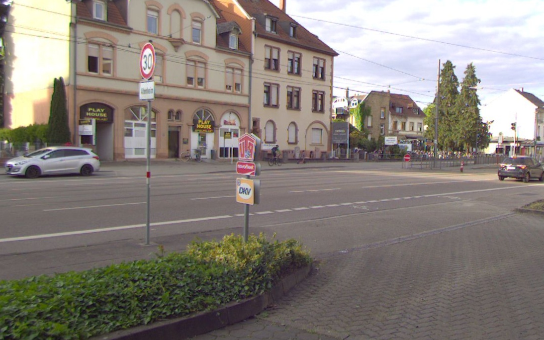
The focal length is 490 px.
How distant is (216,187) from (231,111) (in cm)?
2588

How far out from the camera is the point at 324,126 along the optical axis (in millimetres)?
53124

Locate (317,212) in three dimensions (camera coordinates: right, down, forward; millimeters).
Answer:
(1233, 1099, 13226)

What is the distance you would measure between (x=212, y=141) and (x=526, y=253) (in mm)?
36127

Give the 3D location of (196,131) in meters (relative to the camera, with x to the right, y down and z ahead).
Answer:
(-6.23, -3.09, 41.48)

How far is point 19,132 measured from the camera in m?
35.5

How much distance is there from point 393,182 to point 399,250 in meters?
15.1

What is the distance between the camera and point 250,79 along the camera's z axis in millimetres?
45119

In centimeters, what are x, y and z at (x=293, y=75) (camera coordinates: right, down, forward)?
(218, -911, 4910)

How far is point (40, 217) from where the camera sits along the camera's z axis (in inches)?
448

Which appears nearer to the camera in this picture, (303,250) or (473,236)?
(303,250)

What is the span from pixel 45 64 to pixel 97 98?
4499mm

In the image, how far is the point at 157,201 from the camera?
14.3 meters

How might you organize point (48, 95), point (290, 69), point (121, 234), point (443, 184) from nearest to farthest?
point (121, 234), point (443, 184), point (48, 95), point (290, 69)

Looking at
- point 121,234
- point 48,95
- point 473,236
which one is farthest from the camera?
point 48,95

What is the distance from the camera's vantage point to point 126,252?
776cm

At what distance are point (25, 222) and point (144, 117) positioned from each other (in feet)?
92.6

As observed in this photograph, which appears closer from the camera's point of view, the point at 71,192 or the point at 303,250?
the point at 303,250

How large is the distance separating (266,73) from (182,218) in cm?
3620

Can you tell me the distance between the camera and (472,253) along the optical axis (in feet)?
25.3

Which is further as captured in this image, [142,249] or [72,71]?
[72,71]

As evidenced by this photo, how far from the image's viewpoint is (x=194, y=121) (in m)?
41.0

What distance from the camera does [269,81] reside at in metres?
46.8
